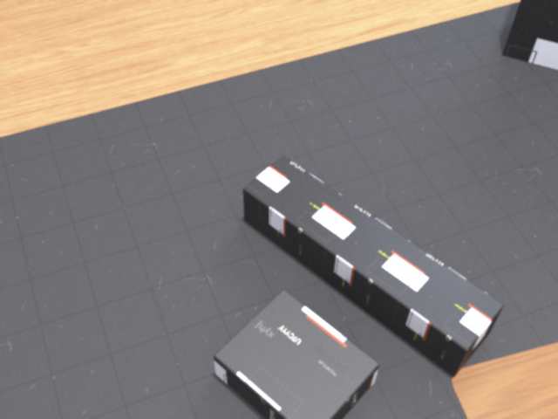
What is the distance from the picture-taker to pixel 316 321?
0.48 meters

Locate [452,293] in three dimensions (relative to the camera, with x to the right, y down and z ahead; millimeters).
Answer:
(119, 58, 485)

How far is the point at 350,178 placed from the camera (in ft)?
1.98

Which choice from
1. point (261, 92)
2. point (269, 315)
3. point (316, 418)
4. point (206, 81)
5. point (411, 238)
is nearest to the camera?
point (316, 418)

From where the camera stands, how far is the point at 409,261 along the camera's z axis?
1.642ft

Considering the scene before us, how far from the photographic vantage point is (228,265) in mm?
547

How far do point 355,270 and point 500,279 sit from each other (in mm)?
126

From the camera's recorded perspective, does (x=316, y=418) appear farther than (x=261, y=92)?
No

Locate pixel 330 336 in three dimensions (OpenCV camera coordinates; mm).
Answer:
(35, 86, 477)

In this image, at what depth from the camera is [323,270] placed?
530 mm

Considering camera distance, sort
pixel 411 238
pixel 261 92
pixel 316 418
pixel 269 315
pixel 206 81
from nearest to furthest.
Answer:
pixel 316 418
pixel 269 315
pixel 411 238
pixel 261 92
pixel 206 81

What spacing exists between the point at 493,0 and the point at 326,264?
1.62 metres

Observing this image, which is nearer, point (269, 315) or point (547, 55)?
point (269, 315)

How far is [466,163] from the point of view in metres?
0.61

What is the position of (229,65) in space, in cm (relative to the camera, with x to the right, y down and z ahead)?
(-12.2, -35.4, 174.2)

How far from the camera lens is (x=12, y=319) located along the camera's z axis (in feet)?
1.69

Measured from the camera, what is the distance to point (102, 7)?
6.166ft

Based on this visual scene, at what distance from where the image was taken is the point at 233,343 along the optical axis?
1.552ft

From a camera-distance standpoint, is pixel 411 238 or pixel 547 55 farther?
pixel 547 55

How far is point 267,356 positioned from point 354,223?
0.393 feet

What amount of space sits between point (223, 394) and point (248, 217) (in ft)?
0.48

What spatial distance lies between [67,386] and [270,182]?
0.21 meters

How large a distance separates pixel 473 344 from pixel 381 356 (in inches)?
2.66
